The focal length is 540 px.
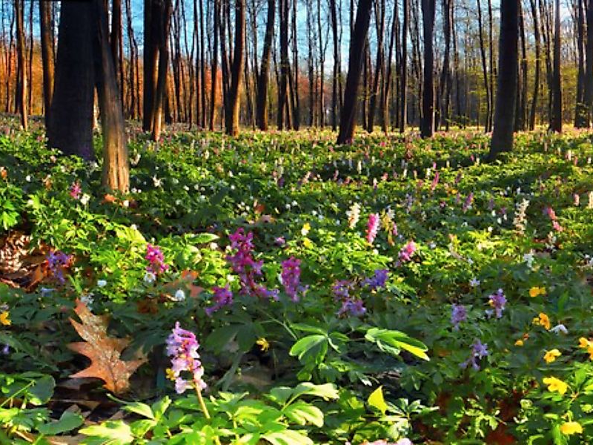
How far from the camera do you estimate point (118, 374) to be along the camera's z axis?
230 cm

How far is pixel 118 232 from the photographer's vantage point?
3975mm

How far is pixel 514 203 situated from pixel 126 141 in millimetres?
5191

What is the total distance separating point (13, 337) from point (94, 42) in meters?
4.36

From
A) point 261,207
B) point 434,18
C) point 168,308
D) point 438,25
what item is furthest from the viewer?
point 438,25

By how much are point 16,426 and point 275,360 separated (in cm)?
106

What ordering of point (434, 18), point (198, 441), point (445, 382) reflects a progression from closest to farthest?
1. point (198, 441)
2. point (445, 382)
3. point (434, 18)

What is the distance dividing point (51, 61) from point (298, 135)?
841 cm

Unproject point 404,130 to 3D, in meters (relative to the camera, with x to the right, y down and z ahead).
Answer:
(5.61, -4.80, 27.87)

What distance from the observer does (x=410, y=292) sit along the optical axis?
3849mm

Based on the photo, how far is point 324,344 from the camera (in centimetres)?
189

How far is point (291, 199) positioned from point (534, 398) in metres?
4.90

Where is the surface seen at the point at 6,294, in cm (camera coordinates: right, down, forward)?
(-152, 38, 284)

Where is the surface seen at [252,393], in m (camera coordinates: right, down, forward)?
(-0.18, 0.68, 2.16)

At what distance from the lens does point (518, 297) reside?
11.9 ft

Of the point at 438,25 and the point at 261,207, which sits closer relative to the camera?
the point at 261,207

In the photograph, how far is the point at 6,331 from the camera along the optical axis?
2630mm

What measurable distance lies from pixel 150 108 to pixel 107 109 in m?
9.68

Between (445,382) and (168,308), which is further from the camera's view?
(168,308)

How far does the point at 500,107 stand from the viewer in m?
11.7

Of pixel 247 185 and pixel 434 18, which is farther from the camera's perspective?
pixel 434 18

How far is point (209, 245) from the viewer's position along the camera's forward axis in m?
4.70

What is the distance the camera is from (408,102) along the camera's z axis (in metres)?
66.5
